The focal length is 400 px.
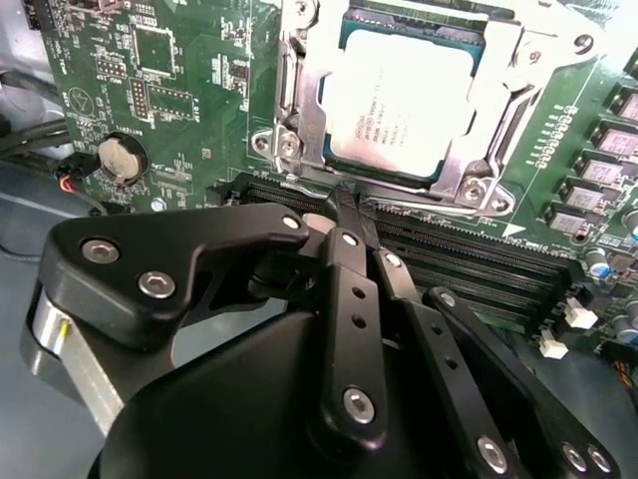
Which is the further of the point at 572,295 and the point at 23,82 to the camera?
the point at 23,82

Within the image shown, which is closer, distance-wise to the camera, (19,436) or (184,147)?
(19,436)

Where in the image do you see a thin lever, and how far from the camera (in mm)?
[300,186], 164 mm

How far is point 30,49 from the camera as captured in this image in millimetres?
178

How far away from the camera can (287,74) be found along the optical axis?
13.3cm

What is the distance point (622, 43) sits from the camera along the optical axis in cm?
10.9

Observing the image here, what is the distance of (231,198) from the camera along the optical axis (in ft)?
0.53

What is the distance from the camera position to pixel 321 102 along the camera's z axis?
0.14 m

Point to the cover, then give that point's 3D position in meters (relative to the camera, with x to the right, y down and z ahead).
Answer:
(503, 60), at (0.054, -0.052, 0.114)

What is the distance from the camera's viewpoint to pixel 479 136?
0.420ft

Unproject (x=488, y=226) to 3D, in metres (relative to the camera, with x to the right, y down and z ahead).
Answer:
(0.067, -0.004, 0.154)

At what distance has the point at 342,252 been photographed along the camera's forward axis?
0.354 ft

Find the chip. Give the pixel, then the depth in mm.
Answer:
(399, 100), 127 mm

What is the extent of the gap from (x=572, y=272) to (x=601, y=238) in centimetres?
1.6

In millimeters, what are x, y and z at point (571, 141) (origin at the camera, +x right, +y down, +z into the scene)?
(83, -31, 127)

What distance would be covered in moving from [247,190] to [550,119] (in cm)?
11.5

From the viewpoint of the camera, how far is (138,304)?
66 millimetres

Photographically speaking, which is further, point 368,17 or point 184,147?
point 184,147

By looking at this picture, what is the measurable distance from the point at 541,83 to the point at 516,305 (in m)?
0.09

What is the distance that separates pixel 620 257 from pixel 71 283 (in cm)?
17.2
